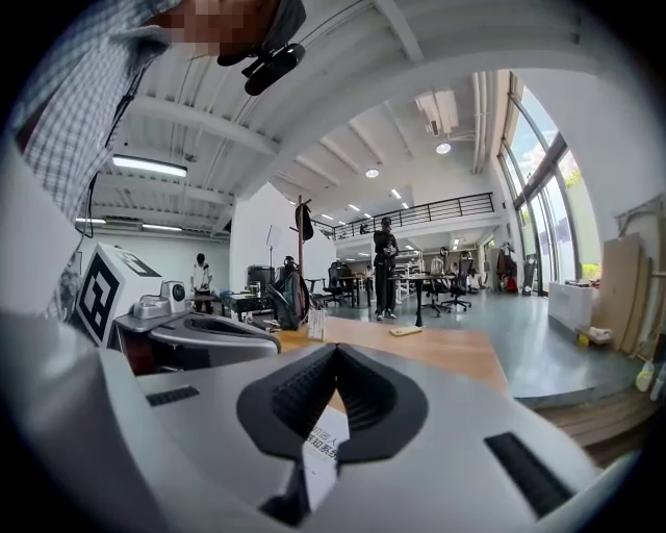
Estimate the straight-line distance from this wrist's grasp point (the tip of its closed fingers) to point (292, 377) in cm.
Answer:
4.7

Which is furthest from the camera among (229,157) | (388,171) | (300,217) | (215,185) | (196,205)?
(388,171)

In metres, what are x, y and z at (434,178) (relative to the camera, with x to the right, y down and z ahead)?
(3.394, -3.105, 4.546)

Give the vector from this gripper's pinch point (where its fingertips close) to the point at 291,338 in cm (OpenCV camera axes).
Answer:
(-21.8, 30.3, 62.3)

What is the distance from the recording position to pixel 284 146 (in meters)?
1.669

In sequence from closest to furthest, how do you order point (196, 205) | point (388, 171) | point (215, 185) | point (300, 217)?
point (300, 217), point (215, 185), point (196, 205), point (388, 171)

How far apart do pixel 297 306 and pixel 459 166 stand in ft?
21.017

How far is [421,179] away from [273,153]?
203.95 inches

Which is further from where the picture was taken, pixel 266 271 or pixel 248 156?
pixel 266 271

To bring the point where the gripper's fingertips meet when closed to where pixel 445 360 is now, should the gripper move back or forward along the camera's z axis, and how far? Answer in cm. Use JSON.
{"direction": "forward", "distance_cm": 31.7}

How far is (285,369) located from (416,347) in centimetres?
67.1

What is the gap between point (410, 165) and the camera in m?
4.798

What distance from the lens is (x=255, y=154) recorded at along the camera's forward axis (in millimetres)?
1904

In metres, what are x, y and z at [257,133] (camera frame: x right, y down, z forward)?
(-1.019, -1.716, 1.528)

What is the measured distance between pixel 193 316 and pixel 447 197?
20.948ft

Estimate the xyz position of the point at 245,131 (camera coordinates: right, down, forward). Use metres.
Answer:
(-1.123, -1.660, 1.400)

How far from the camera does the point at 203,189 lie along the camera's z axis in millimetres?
2467

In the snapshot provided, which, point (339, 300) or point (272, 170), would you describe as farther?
point (339, 300)

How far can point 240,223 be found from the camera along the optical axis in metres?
2.904

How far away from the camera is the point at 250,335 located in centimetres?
12.4

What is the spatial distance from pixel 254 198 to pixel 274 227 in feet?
3.578

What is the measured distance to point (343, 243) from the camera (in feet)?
18.382

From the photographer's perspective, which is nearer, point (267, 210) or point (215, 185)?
point (215, 185)

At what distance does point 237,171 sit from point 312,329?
292.8 cm

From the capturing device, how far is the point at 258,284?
7.014 ft

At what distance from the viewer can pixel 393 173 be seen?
5.154 metres

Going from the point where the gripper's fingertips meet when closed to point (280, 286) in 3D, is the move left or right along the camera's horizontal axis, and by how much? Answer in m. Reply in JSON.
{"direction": "left", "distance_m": 0.458}
